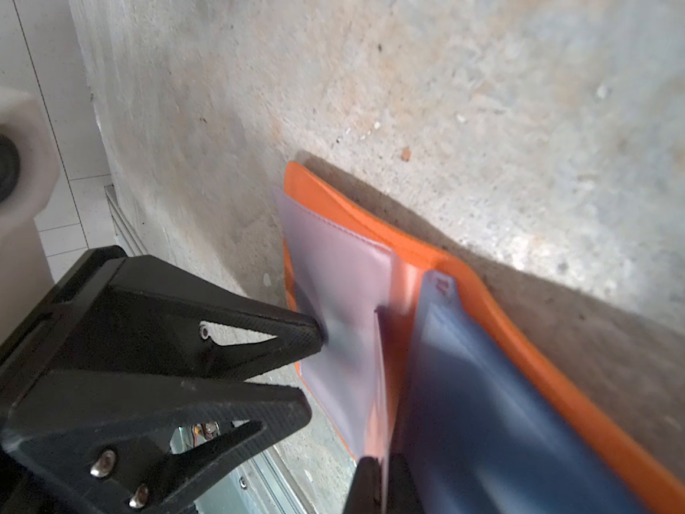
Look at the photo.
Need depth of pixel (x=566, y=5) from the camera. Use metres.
0.061 metres

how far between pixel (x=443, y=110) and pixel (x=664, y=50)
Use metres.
0.041 metres

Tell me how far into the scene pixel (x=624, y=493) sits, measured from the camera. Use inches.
2.7 inches

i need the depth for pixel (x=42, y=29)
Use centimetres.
48.5 centimetres

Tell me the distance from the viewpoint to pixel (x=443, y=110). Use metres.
0.087 metres

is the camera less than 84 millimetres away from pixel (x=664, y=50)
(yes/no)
yes

